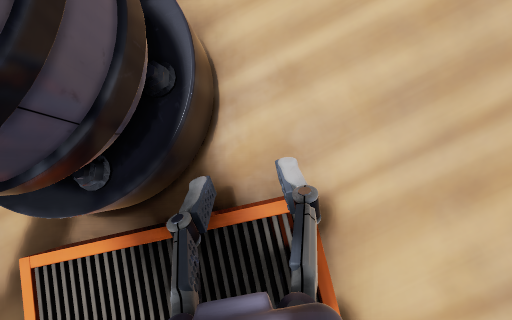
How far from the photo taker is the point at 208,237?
0.491 feet

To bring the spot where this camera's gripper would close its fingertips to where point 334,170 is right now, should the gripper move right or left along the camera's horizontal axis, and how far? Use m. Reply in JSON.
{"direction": "right", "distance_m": 0.071}

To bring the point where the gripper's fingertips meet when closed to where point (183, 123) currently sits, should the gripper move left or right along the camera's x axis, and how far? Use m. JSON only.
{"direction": "left", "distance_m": 0.043}

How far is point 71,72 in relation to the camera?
0.291ft

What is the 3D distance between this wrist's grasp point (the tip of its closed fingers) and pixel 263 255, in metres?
0.051

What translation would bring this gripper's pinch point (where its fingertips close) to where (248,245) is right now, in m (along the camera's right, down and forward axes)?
(0.002, 0.040, 0.018)

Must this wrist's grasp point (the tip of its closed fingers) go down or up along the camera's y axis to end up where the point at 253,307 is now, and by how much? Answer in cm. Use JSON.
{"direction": "down", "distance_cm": 2.0}

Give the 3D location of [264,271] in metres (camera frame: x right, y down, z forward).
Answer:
(0.006, 0.075, 0.144)

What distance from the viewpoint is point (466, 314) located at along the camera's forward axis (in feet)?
0.517

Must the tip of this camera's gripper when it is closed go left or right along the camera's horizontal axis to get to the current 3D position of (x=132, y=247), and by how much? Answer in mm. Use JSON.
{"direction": "left", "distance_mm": 82}

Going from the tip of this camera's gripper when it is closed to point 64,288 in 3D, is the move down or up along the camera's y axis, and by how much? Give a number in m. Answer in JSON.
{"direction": "down", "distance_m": 0.076}

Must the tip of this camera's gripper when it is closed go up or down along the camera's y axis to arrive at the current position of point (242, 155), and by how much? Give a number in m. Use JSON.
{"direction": "up", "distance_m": 0.022}

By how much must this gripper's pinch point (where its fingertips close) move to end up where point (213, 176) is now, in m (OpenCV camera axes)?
(-0.030, -0.004, 0.058)

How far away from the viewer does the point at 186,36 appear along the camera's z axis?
150 mm

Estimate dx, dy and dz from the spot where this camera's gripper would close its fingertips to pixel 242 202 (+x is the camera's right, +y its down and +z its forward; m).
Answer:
(-0.005, 0.018, 0.053)

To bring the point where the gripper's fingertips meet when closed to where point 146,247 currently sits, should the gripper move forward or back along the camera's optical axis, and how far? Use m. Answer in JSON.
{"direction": "forward", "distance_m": 0.029}

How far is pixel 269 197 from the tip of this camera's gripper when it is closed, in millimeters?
56

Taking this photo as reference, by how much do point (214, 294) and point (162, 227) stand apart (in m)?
0.060

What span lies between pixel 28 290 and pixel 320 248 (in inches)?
8.36
